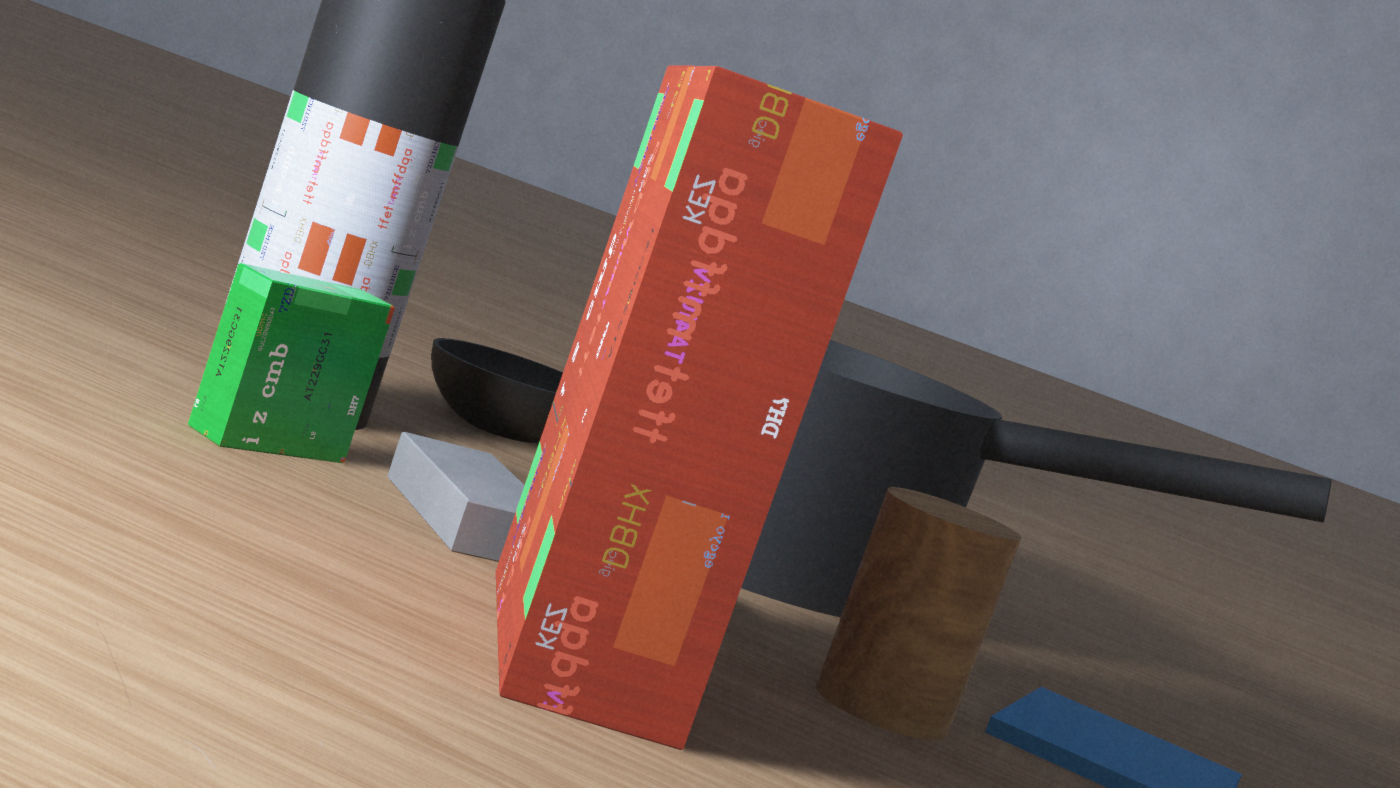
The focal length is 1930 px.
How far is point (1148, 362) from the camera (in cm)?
358.6
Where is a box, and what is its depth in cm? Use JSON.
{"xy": [290, 365], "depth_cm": 87.4}
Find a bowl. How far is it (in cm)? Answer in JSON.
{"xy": [493, 392], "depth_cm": 108.8}
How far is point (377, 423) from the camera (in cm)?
103.5
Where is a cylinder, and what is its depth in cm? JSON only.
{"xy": [917, 614], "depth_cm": 77.6}
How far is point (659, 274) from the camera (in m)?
0.636
